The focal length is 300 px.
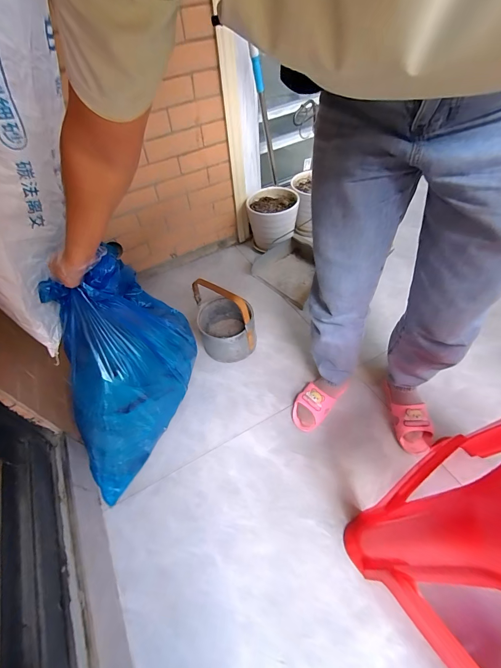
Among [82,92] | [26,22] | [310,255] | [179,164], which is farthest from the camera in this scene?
[310,255]

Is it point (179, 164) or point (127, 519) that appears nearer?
point (127, 519)

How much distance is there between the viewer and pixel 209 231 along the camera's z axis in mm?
1290

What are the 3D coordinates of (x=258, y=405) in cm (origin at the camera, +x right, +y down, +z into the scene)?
(2.2, 21.0, 88.3)

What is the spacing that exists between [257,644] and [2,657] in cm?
41.7

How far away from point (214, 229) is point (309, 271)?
0.45 metres

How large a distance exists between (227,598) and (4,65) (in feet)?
3.20

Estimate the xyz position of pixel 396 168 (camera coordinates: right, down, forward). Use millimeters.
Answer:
(215, -246, 450)

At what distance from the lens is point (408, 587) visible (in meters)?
0.49

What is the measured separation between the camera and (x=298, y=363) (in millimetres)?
962

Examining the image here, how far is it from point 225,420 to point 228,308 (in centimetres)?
38.0

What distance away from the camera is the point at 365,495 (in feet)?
2.36

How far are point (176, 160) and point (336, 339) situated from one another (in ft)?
2.79

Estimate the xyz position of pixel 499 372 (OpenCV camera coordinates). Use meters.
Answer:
(0.817, 0.128, 1.022)

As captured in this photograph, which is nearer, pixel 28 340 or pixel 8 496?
pixel 8 496

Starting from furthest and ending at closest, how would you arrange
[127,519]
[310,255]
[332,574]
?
[310,255], [127,519], [332,574]

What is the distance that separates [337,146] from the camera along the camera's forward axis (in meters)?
0.44

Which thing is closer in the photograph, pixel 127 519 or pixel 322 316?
pixel 322 316

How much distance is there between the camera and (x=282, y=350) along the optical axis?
100.6cm

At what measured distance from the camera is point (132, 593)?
2.009 feet

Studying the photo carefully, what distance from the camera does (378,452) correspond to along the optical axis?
785 millimetres

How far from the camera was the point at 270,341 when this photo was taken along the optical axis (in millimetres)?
1032

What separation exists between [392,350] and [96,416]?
2.202 ft
